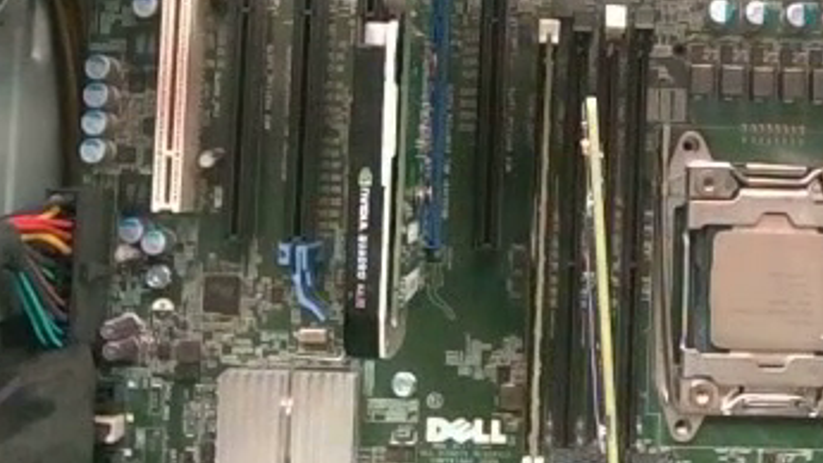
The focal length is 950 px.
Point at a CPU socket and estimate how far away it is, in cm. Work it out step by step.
Location: (766, 299)
Edge pixels: (769, 415), (772, 164)
Size in the image = sqrt((772 - 769)^2 + (415 - 164)^2) = 251 px
Physical size: about 8.3 cm
Depth = focal length * physical size / size in the image = 950 * 8.3 / 251 = 31.4 cm
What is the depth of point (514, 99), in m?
0.319
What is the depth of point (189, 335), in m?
0.312
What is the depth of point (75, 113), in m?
0.309
